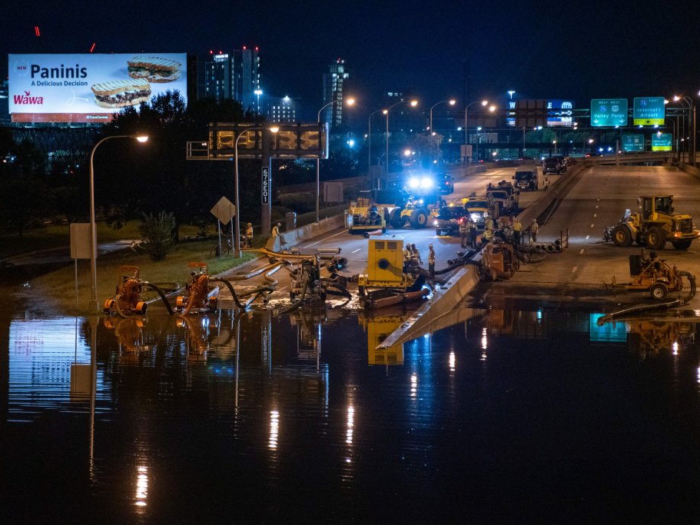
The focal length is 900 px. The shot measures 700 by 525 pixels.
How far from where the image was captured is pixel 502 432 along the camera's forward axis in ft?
48.8

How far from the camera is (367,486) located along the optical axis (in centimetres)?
1224

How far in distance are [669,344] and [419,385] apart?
8.22 m

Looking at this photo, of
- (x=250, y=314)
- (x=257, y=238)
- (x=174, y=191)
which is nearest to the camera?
(x=250, y=314)

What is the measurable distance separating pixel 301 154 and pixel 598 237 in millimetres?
18954

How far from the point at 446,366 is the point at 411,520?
946 centimetres

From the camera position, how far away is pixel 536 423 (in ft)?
50.5

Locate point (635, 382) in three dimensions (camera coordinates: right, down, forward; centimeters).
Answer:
(592, 248, 1868)

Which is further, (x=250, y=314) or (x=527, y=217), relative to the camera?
(x=527, y=217)

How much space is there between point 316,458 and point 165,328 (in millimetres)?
13327

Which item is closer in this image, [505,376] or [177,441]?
[177,441]

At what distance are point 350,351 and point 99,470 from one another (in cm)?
999

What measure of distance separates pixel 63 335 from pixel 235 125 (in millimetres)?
30501

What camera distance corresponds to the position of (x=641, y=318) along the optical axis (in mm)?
27193

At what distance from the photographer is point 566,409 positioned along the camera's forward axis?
16450mm

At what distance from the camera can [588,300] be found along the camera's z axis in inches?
1196

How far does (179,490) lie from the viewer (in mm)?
12136

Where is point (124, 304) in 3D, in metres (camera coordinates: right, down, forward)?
(-6.99, 1.31, 27.97)

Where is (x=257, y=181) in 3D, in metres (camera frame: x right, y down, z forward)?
(-7.57, -6.63, 73.54)

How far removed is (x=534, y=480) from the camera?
41.0 ft

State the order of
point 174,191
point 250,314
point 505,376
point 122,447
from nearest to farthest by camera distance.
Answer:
1. point 122,447
2. point 505,376
3. point 250,314
4. point 174,191

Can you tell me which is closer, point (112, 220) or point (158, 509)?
point (158, 509)

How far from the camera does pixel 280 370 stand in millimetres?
19867
